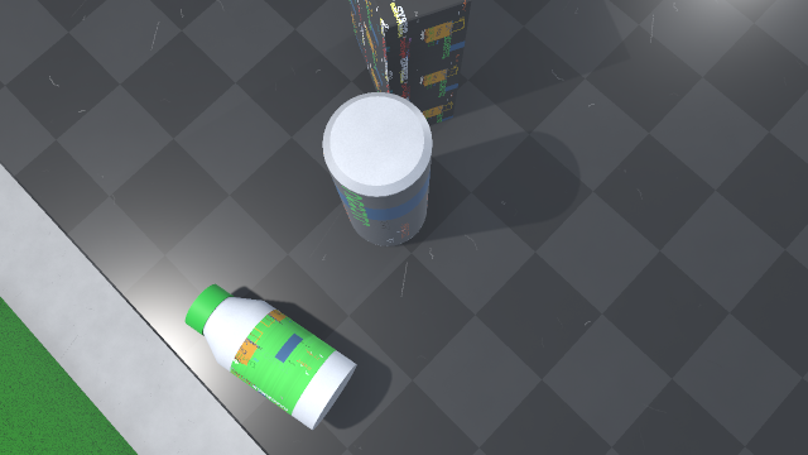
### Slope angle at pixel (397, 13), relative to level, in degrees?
0 deg

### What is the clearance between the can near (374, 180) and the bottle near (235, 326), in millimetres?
69 millimetres

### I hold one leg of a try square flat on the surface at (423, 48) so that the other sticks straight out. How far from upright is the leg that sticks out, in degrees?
90 deg

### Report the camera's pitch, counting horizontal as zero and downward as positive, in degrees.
78 deg

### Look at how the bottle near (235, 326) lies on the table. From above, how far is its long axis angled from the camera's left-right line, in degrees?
33 deg

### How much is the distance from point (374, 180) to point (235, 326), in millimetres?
138 millimetres

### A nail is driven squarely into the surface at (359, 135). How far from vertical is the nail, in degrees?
0 deg

